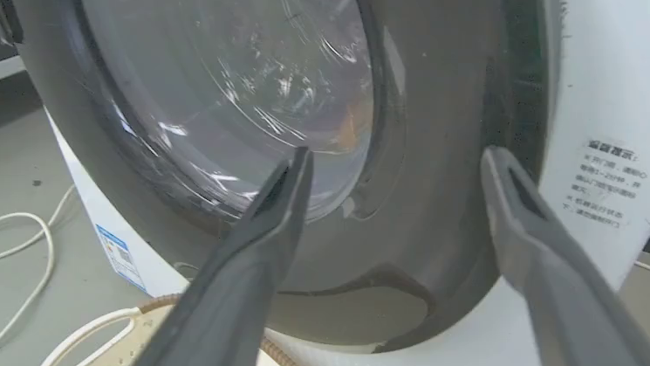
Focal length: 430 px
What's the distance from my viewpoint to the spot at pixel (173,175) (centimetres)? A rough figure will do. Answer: About 43 cm from the camera.
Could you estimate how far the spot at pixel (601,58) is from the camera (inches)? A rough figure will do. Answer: 7 in.
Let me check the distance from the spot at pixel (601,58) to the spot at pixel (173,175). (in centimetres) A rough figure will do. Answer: That's roughly 38 cm.
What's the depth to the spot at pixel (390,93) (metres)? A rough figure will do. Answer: Roughly 0.21 m from the viewpoint.
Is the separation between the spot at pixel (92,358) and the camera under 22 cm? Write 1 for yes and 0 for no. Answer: 0
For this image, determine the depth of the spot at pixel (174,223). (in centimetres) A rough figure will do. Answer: It's about 43 cm away.
